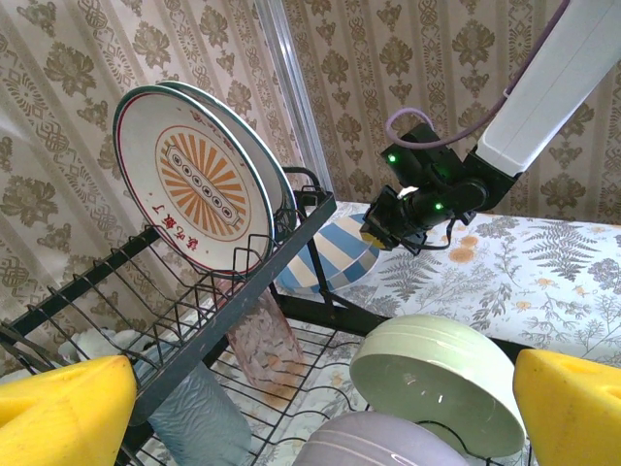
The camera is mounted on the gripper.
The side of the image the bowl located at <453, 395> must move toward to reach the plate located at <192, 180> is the left.
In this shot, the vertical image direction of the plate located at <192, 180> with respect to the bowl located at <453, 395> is up.
